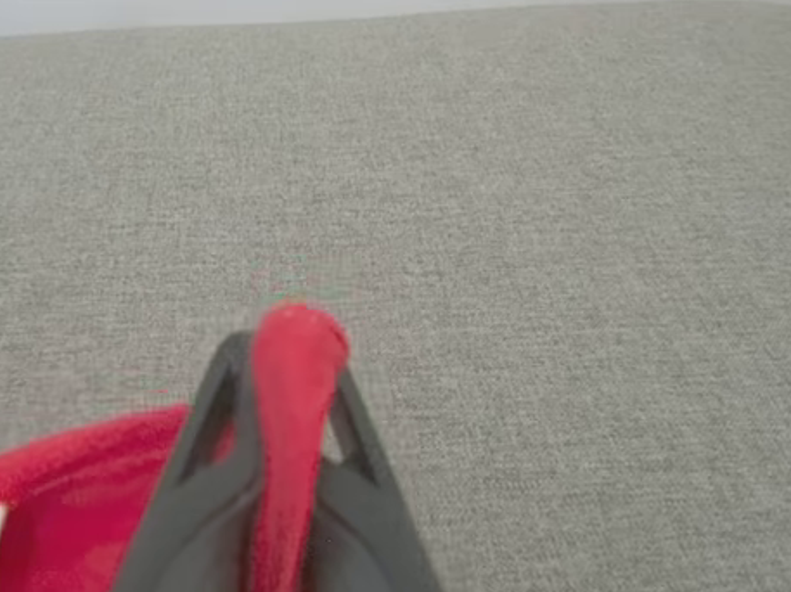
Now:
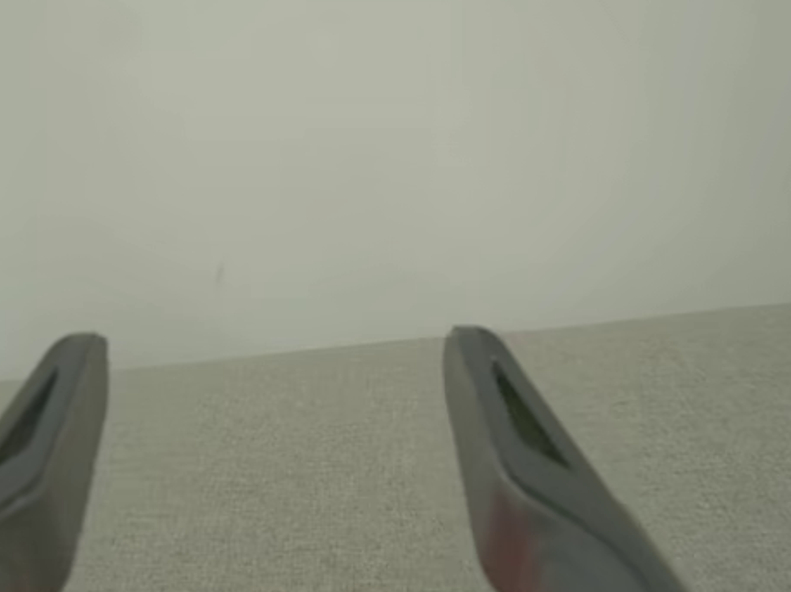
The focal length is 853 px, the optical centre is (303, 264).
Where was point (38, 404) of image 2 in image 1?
on the gripper
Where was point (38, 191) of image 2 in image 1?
out of view
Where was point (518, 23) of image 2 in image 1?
out of view
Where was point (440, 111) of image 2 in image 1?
out of view
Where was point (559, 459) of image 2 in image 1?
on the gripper
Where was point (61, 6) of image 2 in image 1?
out of view
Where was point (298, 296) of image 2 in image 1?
out of view
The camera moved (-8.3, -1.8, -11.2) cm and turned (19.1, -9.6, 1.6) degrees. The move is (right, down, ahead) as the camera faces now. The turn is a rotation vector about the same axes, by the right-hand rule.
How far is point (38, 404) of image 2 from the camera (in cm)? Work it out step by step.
In image 1: it moves with the camera, so can't triangulate
Depth by eye ≈ 9.5 cm
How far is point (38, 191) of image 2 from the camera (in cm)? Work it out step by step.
In image 1: out of view, so can't triangulate
Depth by eye ≈ 64.4 cm
